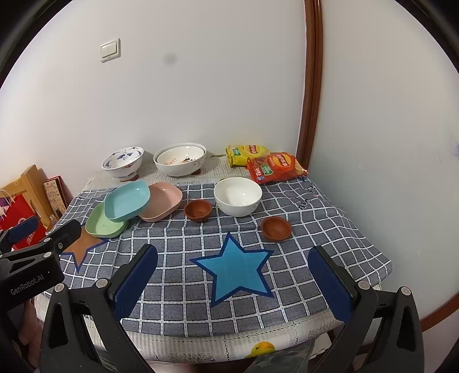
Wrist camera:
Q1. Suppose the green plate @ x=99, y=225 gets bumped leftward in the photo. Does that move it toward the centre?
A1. no

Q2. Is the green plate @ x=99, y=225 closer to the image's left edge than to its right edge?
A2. yes

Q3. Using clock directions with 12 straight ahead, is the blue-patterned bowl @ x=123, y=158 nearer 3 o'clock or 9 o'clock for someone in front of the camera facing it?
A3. 3 o'clock

